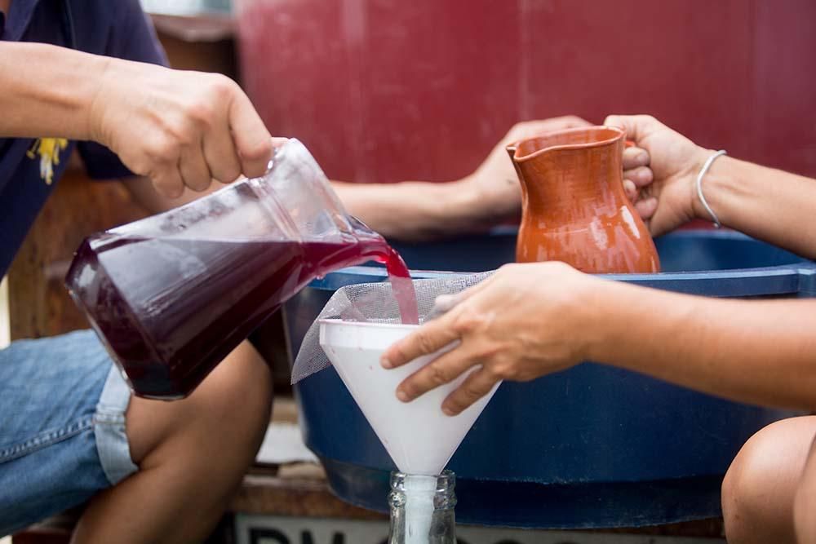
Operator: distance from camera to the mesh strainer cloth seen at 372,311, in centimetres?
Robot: 116.2 centimeters.
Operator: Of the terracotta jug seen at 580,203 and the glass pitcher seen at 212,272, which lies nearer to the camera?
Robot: the glass pitcher
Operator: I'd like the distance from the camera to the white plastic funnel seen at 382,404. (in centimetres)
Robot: The camera is 108.4 centimeters from the white plastic funnel seen at 382,404.
